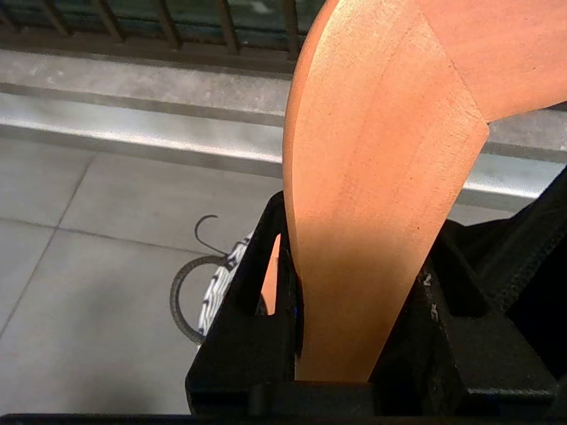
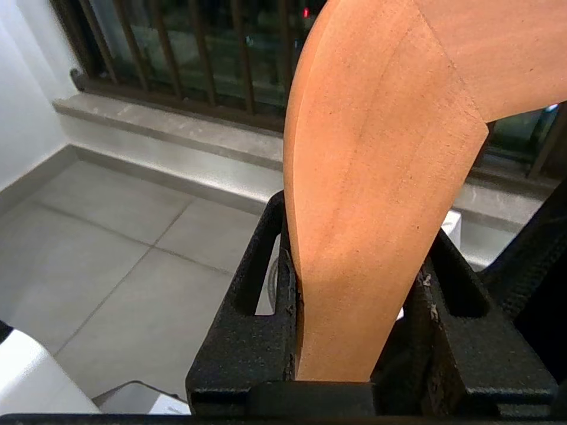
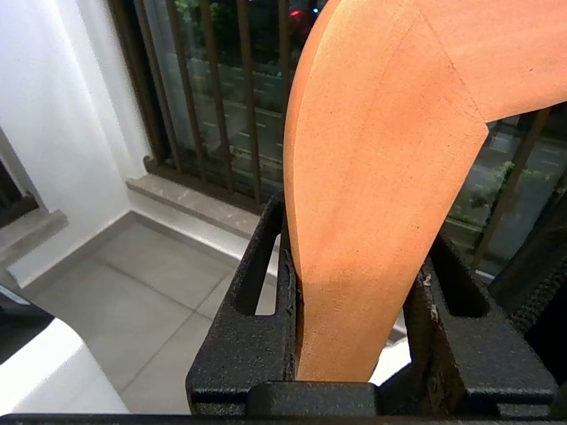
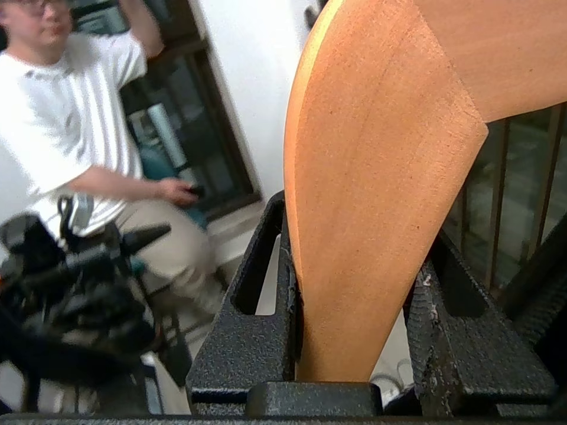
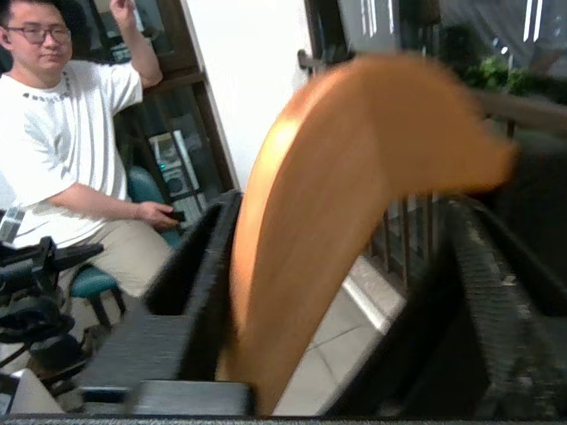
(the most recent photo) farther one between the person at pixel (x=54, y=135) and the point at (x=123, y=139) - The point at (x=123, y=139)
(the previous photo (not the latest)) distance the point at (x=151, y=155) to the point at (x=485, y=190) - 112 cm
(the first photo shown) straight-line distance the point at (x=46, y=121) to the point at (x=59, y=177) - 15 cm
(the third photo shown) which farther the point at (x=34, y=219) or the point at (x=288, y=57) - The point at (x=34, y=219)
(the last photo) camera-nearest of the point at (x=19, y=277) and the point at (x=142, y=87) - The point at (x=19, y=277)
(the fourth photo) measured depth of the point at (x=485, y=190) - 100 cm
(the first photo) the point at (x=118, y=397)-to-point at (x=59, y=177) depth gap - 27 cm
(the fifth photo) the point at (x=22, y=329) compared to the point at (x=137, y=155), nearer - The point at (x=22, y=329)
